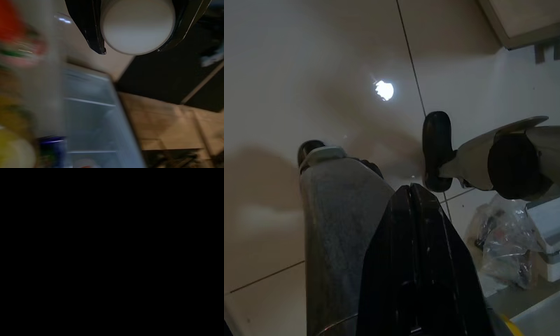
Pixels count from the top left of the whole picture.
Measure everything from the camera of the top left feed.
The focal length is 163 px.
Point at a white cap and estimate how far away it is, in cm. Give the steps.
Location: (138, 21)
Endpoints: (100, 13), (174, 13)
Span in pixels = 174 - 100 = 74 px
Actual span ~ 3.2 cm
Depth = focal length * actual span / span in pixels = 163 * 3.2 / 74 = 7.0 cm
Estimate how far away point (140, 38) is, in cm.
7.9
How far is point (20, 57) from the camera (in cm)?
16.7
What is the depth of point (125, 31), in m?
0.076
